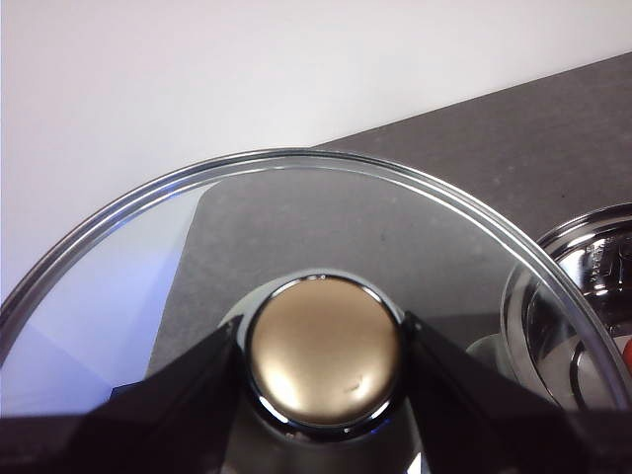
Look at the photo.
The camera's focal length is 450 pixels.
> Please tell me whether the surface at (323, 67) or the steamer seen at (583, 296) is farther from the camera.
The surface at (323, 67)
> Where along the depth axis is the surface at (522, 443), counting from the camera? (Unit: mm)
66mm
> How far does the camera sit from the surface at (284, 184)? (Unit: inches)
31.7in
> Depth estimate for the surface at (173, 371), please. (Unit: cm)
9.5cm
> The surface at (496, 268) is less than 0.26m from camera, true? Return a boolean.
False
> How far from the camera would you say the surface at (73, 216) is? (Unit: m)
0.894m
